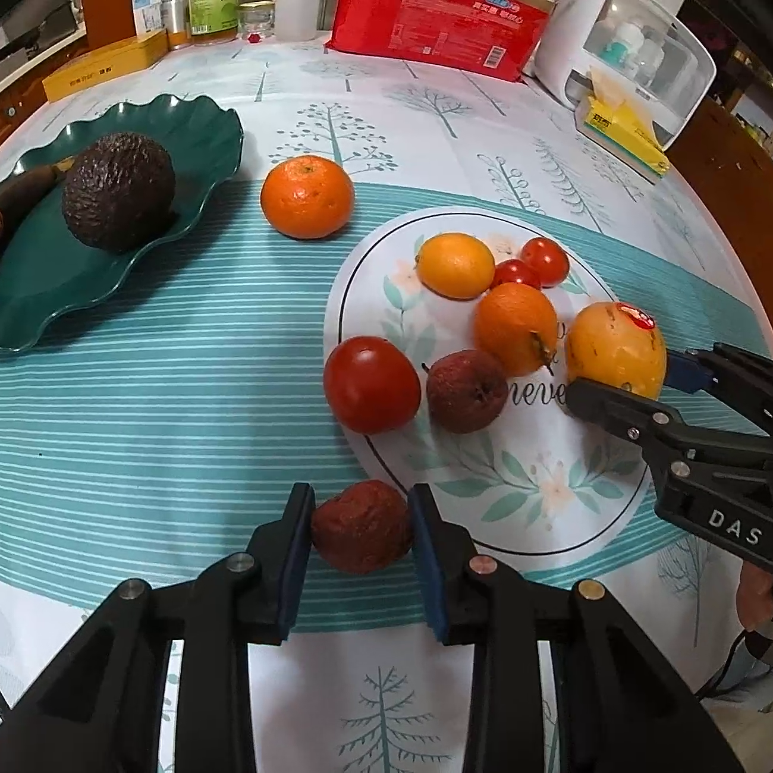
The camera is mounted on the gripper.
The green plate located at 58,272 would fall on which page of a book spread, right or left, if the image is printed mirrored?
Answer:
Right
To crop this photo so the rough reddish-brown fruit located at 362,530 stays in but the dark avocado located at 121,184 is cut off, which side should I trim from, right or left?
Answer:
Left
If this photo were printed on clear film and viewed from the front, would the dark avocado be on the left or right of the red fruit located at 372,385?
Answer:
Left
